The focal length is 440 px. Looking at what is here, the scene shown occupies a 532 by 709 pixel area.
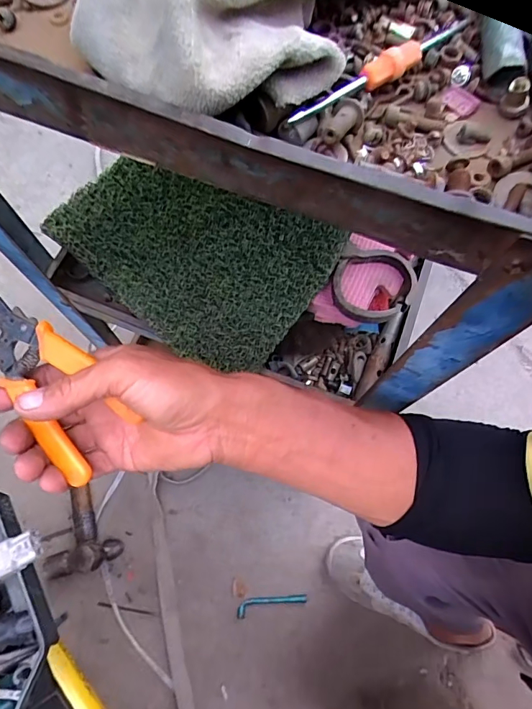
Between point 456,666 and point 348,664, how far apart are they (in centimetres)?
17.8

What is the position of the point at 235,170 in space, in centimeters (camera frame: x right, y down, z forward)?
(-1.3, -7.9, 18.9)

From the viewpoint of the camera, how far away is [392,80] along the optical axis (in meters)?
0.23

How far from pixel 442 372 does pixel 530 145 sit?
0.14 metres

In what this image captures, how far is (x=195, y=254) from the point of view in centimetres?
47.8

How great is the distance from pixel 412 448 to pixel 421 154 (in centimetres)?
19.5

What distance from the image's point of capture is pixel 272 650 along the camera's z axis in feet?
2.33

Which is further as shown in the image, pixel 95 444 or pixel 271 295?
pixel 271 295

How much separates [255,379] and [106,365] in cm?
9.3

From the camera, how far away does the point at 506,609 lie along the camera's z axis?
0.40m

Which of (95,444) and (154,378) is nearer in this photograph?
(154,378)

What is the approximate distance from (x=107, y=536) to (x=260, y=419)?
1.948ft

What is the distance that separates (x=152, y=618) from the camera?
2.354 feet

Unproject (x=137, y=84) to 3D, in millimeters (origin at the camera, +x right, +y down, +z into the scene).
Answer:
(-54, -114, 187)

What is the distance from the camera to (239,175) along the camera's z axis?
192mm

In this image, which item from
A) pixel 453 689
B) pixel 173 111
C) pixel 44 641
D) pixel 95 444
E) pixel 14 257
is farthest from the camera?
pixel 453 689

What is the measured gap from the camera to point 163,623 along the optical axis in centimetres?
71.6

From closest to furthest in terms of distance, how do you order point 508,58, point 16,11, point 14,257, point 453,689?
point 508,58
point 16,11
point 14,257
point 453,689

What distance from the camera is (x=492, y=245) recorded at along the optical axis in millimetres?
175

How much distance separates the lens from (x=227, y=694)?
68.3 cm

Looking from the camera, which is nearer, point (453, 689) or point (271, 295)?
point (271, 295)

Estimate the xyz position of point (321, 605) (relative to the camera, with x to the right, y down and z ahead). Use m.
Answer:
(0.092, 0.415, 0.735)

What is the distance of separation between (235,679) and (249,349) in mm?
569
